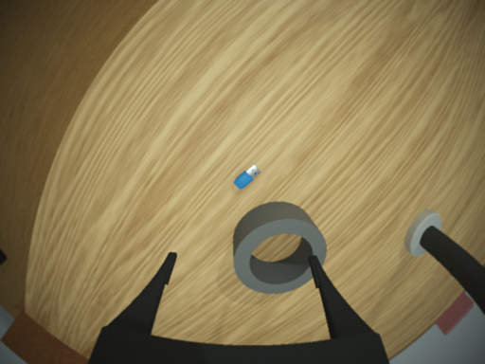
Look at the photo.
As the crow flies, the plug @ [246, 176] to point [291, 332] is 33.9 centimeters.
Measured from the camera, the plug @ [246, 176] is 24.7 centimeters away.
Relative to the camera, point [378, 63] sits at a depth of 22.0 centimeters.
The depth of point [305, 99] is 23.3 centimeters.
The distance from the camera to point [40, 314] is 34.1 centimeters.
